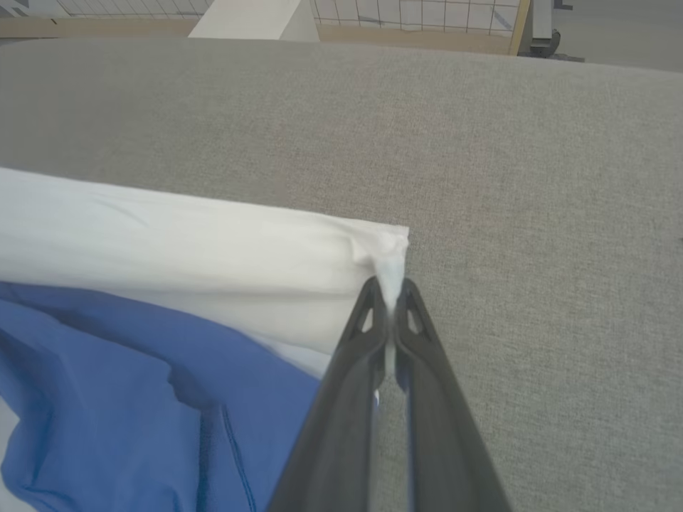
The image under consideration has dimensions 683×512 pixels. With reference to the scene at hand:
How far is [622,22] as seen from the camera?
69.7 centimetres

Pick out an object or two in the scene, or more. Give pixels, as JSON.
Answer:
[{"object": "garment", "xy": [171, 249]}]

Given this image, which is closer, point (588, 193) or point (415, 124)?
point (588, 193)

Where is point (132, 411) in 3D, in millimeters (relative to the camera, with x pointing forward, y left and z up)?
(185, 105, -78)

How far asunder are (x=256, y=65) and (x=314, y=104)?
0.284ft

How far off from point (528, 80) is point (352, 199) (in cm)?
18.1

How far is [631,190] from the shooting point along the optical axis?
0.690ft

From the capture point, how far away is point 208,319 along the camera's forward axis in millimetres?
198

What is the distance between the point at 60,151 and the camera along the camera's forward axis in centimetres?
33.0

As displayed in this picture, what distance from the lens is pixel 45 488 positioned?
0.607 feet

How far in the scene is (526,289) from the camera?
0.197m

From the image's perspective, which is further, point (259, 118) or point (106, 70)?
point (106, 70)

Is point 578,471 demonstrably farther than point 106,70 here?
No

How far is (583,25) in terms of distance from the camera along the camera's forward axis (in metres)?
0.718

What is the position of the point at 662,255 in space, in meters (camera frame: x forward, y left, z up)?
(0.190, -0.194, 0.000)

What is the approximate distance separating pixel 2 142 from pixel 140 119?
0.503ft

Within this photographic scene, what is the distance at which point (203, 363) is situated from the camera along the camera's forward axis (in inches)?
7.64

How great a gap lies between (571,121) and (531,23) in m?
0.584
